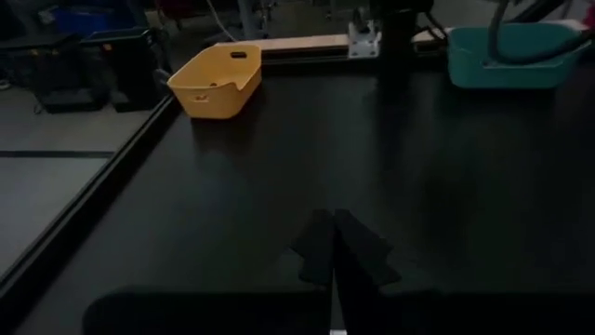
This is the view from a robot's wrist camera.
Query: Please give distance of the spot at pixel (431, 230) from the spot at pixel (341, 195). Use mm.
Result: 91 mm
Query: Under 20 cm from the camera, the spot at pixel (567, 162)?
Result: No
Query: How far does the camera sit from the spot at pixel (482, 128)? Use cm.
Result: 36.5 cm
